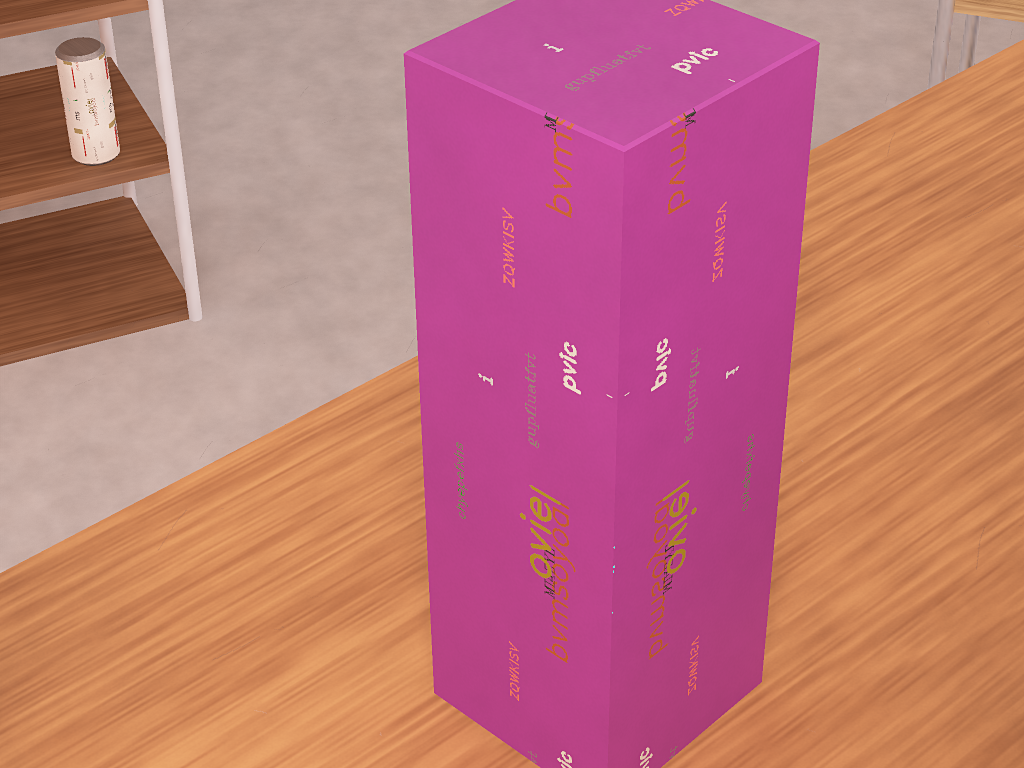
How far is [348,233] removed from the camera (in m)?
2.46

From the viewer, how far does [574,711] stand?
52.0 centimetres

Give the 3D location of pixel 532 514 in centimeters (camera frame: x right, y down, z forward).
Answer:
(0.5, 3.3, 49.3)

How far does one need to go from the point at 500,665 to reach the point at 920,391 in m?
0.22

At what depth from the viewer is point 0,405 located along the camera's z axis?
7.138 feet

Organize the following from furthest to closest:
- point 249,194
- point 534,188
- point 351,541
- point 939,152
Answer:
point 249,194, point 939,152, point 351,541, point 534,188

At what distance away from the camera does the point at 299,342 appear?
226.7 cm

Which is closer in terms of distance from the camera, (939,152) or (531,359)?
(531,359)

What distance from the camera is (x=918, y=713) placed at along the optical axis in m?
0.56

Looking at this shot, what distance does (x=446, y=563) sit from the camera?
533mm

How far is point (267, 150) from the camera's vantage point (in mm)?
2626

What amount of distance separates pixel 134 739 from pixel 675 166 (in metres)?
0.24

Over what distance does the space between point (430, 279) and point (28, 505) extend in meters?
1.64

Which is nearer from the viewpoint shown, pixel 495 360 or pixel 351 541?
pixel 495 360

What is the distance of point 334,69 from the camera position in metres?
2.81

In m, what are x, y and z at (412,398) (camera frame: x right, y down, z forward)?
(-0.035, 0.005, 0.685)

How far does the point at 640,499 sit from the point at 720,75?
0.345 ft

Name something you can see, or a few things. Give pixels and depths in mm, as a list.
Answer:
- box (604, 361): 446 mm
